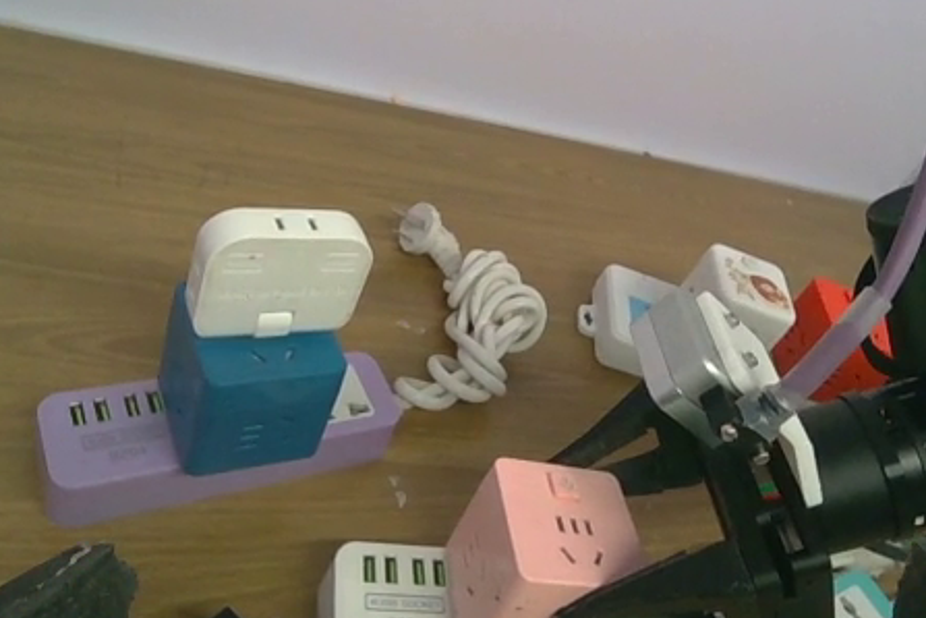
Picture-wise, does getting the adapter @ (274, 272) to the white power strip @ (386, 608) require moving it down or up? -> Down
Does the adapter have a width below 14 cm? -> Yes
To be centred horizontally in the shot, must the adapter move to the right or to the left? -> Right
